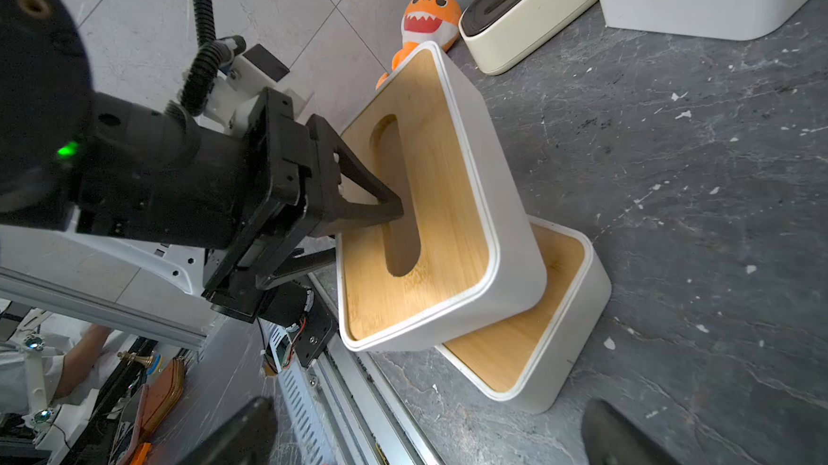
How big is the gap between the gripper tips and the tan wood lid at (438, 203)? Looks like 0.104 m.
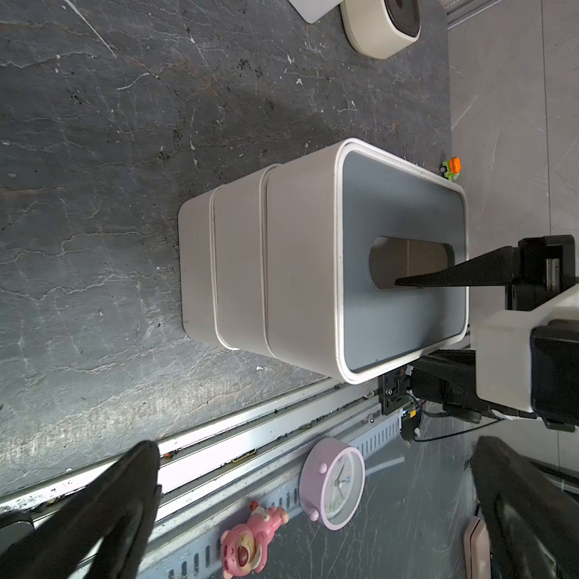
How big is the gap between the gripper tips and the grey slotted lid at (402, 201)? Looks like 0.158 m.
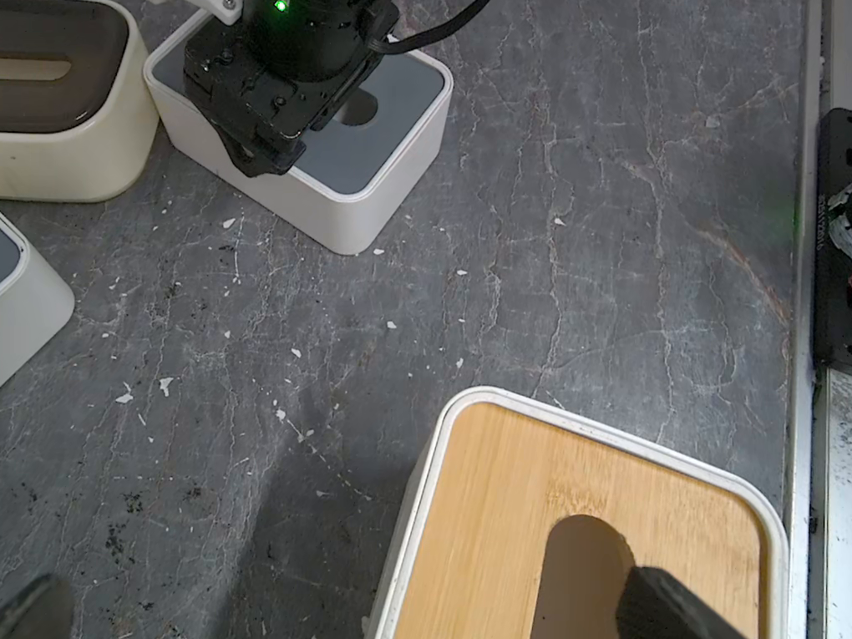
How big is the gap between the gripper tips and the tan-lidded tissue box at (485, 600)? Looks like 0.109 m.
